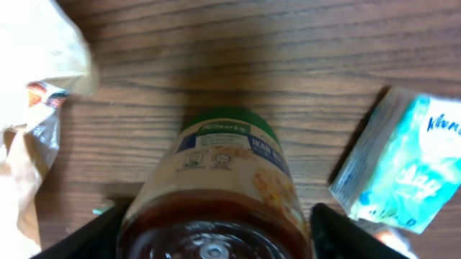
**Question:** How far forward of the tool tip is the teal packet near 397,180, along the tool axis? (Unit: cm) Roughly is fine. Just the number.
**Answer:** 3

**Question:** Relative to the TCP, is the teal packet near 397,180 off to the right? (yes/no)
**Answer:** yes

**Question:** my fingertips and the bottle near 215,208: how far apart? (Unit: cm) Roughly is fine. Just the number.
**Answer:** 3

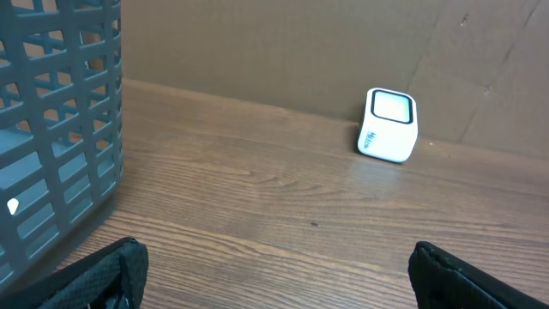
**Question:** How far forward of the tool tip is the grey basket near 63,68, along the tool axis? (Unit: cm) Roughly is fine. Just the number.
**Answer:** 11

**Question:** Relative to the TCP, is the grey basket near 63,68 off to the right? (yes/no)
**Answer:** no

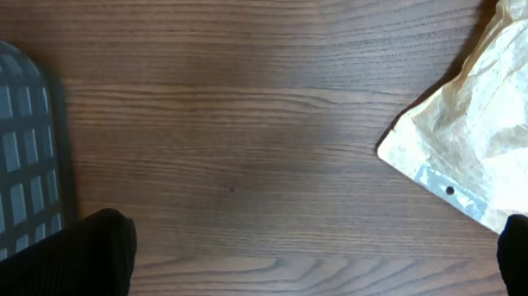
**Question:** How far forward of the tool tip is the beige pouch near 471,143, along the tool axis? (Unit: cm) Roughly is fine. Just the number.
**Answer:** 21

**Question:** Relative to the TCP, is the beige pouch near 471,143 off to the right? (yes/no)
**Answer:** yes

